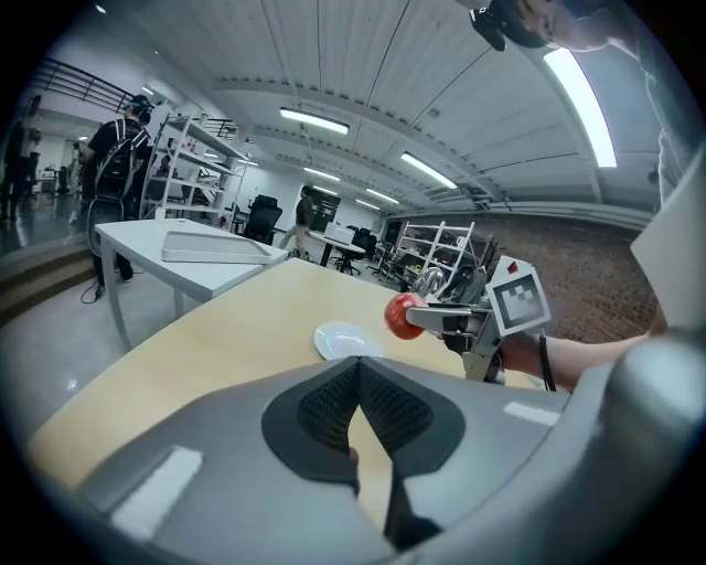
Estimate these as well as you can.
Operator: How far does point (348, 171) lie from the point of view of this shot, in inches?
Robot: The depth is 183.8in.
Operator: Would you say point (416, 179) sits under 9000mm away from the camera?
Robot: yes
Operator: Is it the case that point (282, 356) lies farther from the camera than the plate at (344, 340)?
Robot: no
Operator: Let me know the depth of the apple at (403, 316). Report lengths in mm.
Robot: I'd estimate 253mm.
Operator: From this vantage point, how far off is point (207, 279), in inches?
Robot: Maybe 13.5in.
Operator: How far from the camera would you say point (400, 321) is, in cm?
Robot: Approximately 25.3cm.
